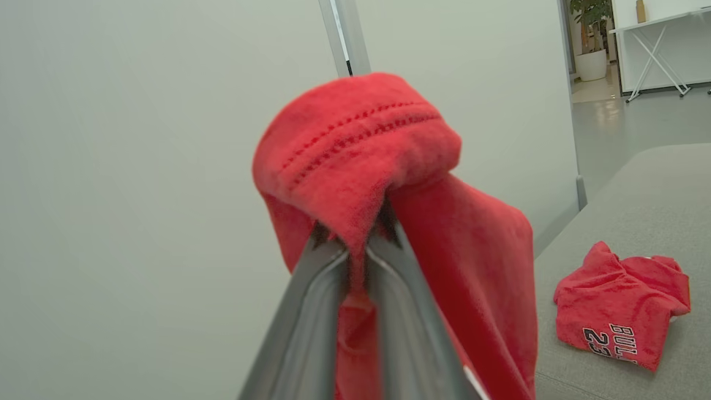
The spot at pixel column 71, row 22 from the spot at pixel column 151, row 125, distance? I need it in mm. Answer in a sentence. The segment joining the spot at pixel column 71, row 22 and the spot at pixel column 151, row 125 has a length of 152 millimeters.
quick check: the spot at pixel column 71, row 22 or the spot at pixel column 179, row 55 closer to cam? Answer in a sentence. In the comparison between the spot at pixel column 71, row 22 and the spot at pixel column 179, row 55, the closer to the camera is the spot at pixel column 71, row 22.
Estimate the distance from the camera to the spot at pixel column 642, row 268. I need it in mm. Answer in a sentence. The depth of the spot at pixel column 642, row 268 is 515 millimeters.
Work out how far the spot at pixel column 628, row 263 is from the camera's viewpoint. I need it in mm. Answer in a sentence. The depth of the spot at pixel column 628, row 263 is 535 millimeters.
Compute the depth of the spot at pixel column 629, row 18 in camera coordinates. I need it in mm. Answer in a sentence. The camera's distance to the spot at pixel column 629, row 18 comes out to 3482 millimeters.
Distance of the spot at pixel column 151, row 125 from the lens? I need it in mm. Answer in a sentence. The camera is separated from the spot at pixel column 151, row 125 by 480 millimeters.
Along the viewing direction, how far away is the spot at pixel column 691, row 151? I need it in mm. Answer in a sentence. The spot at pixel column 691, row 151 is at a depth of 959 millimeters.
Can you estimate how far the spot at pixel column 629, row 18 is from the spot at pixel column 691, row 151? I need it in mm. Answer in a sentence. The distance from the spot at pixel column 691, row 151 to the spot at pixel column 629, row 18 is 3582 millimeters.
